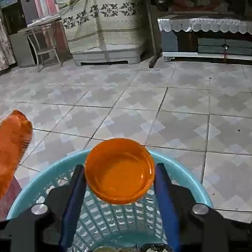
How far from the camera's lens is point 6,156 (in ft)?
0.588

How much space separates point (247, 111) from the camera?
112.5 centimetres

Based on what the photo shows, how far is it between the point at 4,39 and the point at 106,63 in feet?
5.434

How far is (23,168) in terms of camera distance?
103.3cm

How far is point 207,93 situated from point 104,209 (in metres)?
1.198

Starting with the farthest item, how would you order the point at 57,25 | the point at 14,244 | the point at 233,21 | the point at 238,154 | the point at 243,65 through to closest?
the point at 57,25, the point at 243,65, the point at 233,21, the point at 238,154, the point at 14,244

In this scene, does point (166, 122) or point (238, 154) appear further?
point (166, 122)

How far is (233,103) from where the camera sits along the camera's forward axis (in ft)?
3.986

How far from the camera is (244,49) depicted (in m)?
1.581

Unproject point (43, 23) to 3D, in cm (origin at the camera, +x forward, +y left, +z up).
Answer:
(192.2, 84.7, 105.8)

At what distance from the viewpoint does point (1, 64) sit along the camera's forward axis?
254.7 cm

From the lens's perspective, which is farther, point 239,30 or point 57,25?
point 57,25

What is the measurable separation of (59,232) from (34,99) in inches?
72.03

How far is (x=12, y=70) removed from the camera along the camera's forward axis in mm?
2660

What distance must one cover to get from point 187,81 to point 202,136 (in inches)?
24.75

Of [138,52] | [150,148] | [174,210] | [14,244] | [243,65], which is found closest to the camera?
[14,244]

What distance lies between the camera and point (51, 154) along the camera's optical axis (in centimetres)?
109.8

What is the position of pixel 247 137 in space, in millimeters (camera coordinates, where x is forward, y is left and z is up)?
(966, -620, -64)

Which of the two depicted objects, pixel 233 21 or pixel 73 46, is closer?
pixel 233 21

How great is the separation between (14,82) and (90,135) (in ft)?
5.119

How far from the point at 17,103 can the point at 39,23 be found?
911mm

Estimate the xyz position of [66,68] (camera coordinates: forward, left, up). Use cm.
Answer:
(222.4, 64.9, 62.7)

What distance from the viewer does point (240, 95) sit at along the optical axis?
1271 mm
